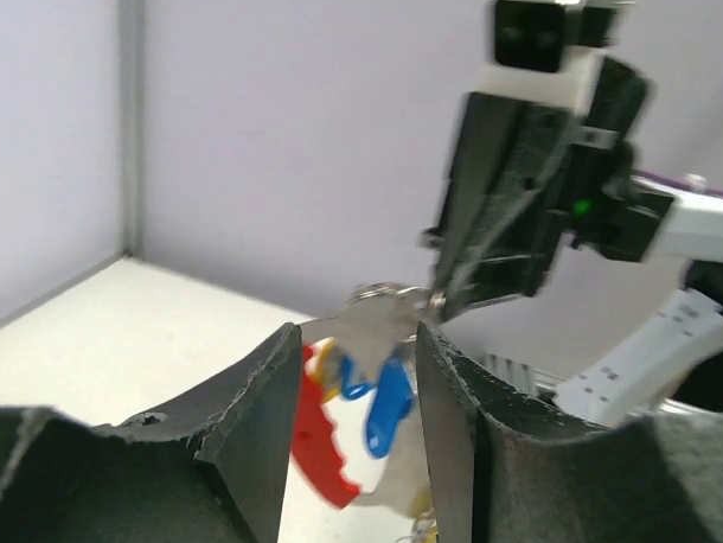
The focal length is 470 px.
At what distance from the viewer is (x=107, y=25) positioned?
0.71 metres

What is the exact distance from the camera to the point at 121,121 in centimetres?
80.7

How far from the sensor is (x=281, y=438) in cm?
10.8

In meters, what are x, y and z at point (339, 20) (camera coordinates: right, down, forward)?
(-0.032, -0.361, 0.667)

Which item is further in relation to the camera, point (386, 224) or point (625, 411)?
point (386, 224)

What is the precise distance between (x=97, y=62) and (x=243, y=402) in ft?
2.70

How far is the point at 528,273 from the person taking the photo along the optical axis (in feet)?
0.83

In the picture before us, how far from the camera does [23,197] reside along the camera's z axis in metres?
0.66

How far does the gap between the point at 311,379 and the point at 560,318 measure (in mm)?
698

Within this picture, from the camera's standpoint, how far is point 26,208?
671 millimetres

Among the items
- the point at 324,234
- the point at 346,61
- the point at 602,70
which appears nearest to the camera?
the point at 602,70

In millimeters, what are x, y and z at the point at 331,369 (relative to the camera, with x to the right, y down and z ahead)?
(-14, 46, 220)

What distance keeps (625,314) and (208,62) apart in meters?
0.81

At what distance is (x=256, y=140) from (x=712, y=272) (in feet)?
2.15

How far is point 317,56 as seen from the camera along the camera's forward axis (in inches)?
27.39

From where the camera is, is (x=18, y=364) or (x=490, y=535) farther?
(x=18, y=364)

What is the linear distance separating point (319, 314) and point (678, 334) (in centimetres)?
58.7

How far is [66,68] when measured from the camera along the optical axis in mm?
666

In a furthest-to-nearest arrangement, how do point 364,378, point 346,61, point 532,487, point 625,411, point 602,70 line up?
1. point 346,61
2. point 625,411
3. point 602,70
4. point 364,378
5. point 532,487

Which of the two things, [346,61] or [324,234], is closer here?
[346,61]

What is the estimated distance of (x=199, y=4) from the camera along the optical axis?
70.8cm

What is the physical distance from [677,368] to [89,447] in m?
0.57

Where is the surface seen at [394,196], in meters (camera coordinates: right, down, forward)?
(0.053, -0.123, 0.762)
